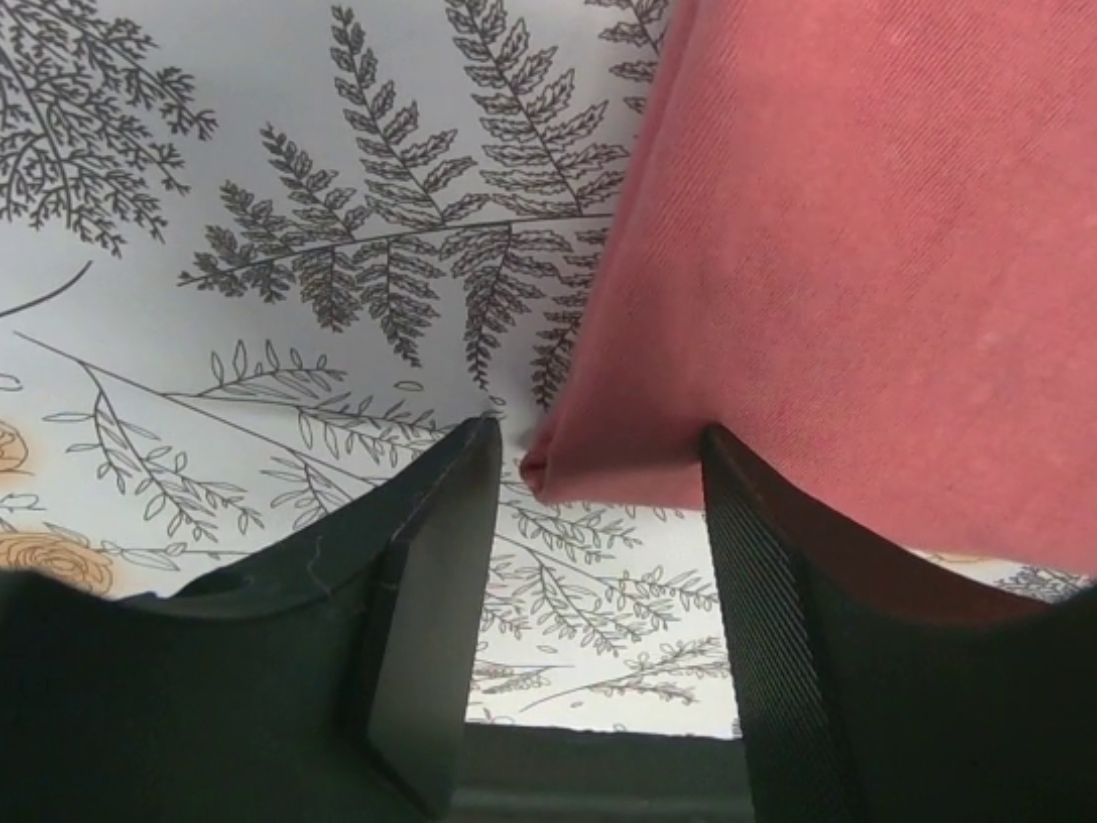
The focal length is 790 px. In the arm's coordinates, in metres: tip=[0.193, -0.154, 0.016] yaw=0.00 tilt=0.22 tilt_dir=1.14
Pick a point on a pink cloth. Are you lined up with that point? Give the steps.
Pink cloth: pixel (936, 243)
Where the gripper would land: (593, 441)
Error right in the picture: about 0.053 m
Error up in the picture: about 0.044 m
Picture right, in the arm's axes = (cos(yaw), sin(yaw)) = (cos(0.00), sin(0.00)) = (1.000, 0.000)
Picture up, in the arm's axes = (-sin(yaw), cos(yaw)) = (0.000, 1.000)
Move = error right * picture right + error up * picture up = 0.053 * (1.000, 0.000) + 0.044 * (0.000, 1.000) = (0.053, 0.044) m
Target = tip + move = (0.193, -0.154) + (0.053, 0.044) = (0.246, -0.110) m
Length of the move = sqrt(0.053^2 + 0.044^2) = 0.069 m
Lined up (within 0.02 m)? 0.069 >= 0.02, so no
